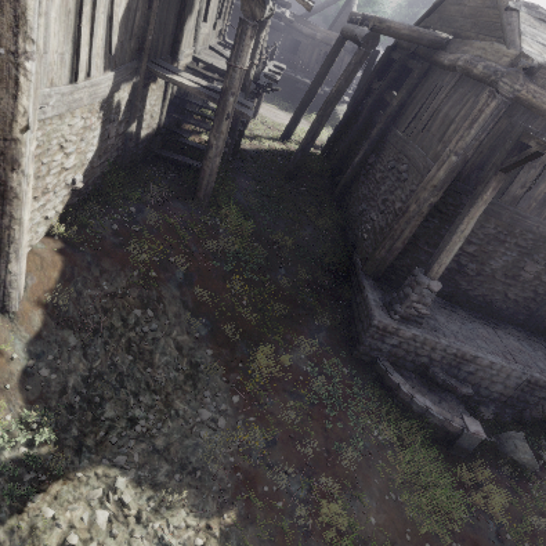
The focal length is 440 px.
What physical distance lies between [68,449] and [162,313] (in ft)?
9.90

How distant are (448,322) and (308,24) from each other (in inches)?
961

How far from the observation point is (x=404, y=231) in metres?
11.5

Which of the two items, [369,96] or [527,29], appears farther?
[369,96]

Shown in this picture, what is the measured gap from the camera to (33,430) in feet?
21.1

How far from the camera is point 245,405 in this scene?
864 cm

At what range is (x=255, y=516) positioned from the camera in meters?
7.22

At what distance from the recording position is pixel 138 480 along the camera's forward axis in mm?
6814

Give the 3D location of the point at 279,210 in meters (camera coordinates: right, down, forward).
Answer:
(0.18, -2.00, 14.23)

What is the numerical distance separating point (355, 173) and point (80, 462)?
12604 mm

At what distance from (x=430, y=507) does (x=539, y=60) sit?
32.0ft

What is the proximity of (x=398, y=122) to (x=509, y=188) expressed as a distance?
4617 mm

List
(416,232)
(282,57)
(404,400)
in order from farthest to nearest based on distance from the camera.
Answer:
(282,57) > (416,232) > (404,400)

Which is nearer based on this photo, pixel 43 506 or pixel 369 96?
pixel 43 506

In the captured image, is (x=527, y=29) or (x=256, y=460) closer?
(x=256, y=460)

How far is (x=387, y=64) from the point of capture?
58.3ft

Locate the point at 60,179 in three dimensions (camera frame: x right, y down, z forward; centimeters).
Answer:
(-373, -164, 744)

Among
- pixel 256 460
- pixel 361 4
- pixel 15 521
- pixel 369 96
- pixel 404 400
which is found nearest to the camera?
pixel 15 521

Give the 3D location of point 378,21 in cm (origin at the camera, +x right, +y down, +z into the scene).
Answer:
(310, -754, 1340)

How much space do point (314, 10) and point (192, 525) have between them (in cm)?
3283

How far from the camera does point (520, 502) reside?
980 centimetres

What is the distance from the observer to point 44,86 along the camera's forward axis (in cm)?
602

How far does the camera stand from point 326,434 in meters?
8.97
